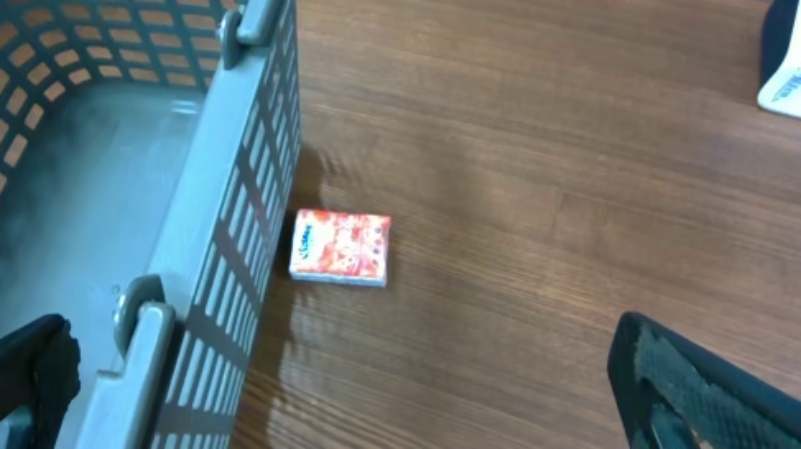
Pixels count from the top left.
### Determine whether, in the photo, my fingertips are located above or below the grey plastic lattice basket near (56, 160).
Below.

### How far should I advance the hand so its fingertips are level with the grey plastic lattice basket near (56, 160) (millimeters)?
~332 mm.

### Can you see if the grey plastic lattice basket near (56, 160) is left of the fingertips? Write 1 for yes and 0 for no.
1

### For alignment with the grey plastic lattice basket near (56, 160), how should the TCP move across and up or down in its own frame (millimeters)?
245 mm left, 131 mm down.

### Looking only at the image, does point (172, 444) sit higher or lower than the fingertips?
Lower.

